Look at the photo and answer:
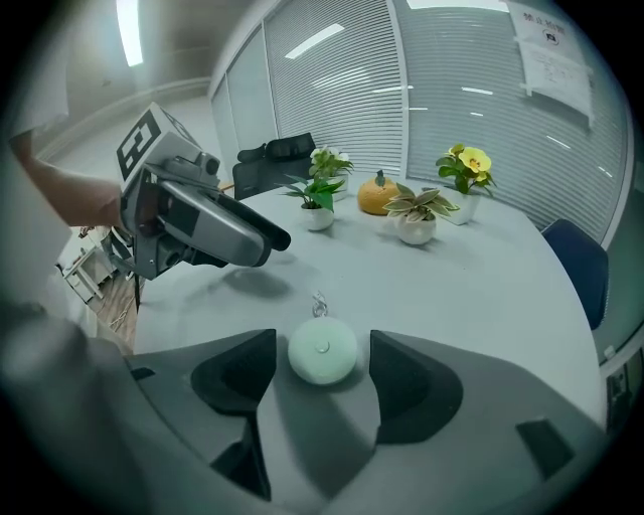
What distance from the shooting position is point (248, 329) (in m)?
0.129

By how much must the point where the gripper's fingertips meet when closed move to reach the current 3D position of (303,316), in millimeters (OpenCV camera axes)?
(-9, 4, 32)

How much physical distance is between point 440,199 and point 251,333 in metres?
0.237

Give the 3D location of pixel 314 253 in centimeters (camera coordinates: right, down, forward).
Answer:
(-0.9, -0.4, 21.8)

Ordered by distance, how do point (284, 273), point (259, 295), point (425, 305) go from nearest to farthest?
point (425, 305), point (259, 295), point (284, 273)

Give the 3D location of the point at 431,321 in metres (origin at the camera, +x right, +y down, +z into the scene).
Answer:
(0.101, 0.059, 0.114)

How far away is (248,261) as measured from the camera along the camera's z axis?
0.095 meters

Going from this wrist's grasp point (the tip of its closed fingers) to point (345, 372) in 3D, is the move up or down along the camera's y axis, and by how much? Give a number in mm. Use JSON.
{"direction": "down", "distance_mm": 21}

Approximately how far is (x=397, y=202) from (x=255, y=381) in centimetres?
23.3

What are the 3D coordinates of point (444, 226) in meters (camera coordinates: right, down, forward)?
(0.242, -0.058, 0.247)

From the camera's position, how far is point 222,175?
8.332 ft

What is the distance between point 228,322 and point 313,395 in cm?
10.8

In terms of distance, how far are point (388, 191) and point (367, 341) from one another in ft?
0.899

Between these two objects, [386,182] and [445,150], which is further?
[445,150]

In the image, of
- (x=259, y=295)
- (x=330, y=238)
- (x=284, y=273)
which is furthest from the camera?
(x=330, y=238)

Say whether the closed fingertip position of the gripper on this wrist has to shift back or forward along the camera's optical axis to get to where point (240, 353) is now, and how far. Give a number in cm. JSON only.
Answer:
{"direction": "back", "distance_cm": 4.8}

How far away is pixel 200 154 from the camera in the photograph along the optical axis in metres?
0.117

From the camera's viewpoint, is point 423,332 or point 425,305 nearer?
point 423,332

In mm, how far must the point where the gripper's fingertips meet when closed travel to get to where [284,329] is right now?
36

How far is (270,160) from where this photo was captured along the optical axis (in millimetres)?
949

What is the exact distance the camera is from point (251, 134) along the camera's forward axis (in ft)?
4.621

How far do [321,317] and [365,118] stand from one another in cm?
97.3

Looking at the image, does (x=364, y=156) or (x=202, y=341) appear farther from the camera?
(x=364, y=156)

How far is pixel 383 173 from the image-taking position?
74.5 cm

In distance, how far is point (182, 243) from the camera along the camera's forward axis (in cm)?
12.6

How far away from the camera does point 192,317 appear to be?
0.140m

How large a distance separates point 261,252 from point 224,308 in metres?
0.106
